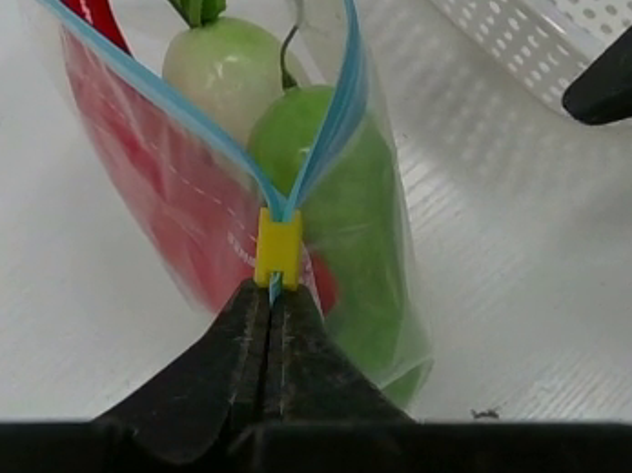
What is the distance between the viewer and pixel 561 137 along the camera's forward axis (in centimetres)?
35.3

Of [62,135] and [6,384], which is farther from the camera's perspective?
[62,135]

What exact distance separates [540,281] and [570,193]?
47 mm

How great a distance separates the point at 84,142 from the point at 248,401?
282 mm

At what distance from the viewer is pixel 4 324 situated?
0.316m

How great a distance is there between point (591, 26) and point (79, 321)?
0.293 m

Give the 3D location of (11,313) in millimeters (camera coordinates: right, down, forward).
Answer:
(-137, 35, 317)

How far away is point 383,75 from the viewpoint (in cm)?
35.8

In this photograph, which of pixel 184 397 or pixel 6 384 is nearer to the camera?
pixel 184 397

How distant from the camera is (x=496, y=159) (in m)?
0.348

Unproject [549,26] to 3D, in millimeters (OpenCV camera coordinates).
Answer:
(91, -82, 276)

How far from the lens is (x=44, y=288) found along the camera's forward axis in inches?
12.64

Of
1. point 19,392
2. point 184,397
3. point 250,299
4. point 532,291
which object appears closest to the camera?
point 184,397

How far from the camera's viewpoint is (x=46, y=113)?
344 mm

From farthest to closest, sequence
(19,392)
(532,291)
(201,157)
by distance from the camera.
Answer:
1. (532,291)
2. (19,392)
3. (201,157)

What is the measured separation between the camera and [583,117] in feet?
0.439

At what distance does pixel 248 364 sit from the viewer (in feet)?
0.321

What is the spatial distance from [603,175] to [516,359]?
102 millimetres

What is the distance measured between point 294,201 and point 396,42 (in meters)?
0.243

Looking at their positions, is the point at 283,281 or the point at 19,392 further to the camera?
the point at 19,392

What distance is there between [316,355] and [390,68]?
0.919ft

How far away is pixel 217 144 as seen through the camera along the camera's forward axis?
0.163m

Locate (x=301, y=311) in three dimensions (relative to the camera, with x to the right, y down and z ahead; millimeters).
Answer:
(-3, 13, 122)
